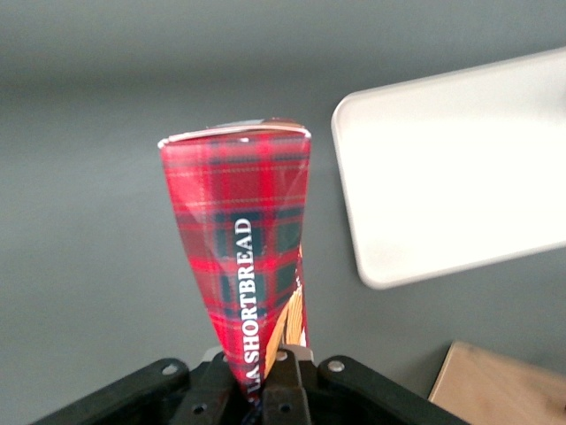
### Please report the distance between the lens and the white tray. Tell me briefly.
Its depth is about 0.472 m.

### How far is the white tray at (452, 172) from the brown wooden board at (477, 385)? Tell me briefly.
Close to 0.301 m.

